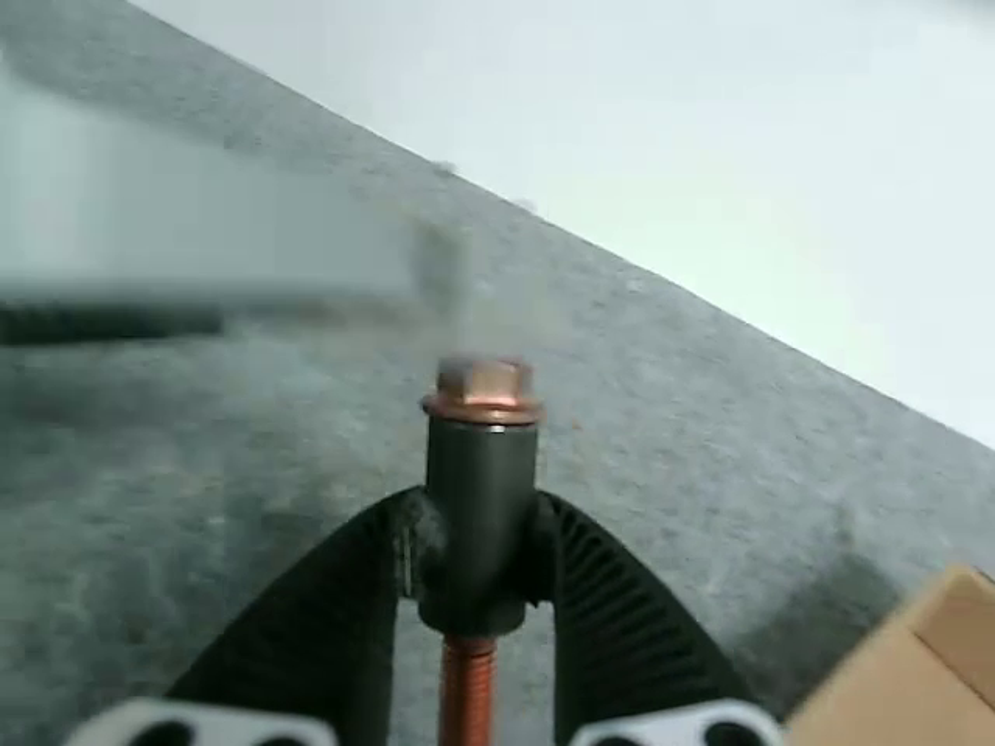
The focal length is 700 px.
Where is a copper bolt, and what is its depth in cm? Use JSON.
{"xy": [484, 387], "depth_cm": 11.6}
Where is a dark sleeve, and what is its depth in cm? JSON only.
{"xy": [479, 498], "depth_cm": 11.3}
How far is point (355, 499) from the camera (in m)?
0.249
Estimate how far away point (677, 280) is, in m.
0.457
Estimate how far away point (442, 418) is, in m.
0.116
